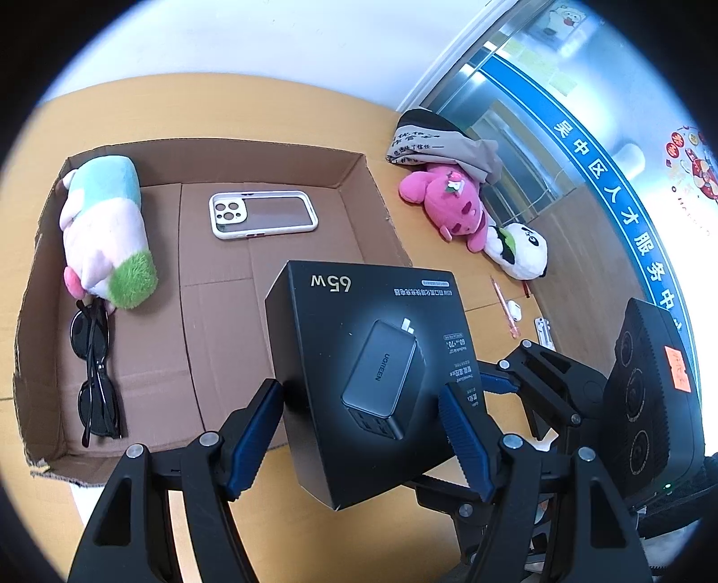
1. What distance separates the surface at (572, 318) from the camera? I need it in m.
It's roughly 0.58 m from the lens.
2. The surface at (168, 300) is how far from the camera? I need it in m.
Somewhere near 0.24 m.
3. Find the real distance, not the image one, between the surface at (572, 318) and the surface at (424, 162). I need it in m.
Approximately 0.56 m.
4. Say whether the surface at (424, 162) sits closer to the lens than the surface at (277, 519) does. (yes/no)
No.
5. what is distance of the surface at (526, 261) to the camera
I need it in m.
Approximately 0.54 m.
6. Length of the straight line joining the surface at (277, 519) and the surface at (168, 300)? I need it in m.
The distance is about 0.25 m.
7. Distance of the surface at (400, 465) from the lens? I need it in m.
About 0.11 m.
